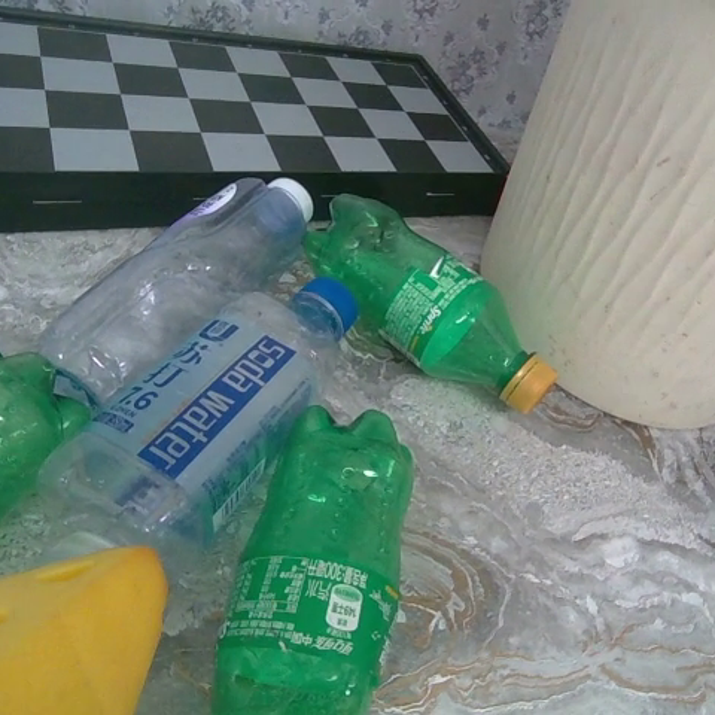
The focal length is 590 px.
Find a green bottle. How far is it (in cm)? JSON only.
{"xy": [423, 298], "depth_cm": 30.3}
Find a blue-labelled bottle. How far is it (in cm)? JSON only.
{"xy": [155, 475], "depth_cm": 19.9}
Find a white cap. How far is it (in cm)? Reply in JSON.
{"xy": [286, 185], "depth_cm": 34.7}
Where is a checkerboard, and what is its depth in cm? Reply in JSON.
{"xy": [78, 103], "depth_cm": 34.2}
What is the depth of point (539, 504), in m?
0.308
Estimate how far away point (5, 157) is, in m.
0.296
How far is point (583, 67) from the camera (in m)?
0.270
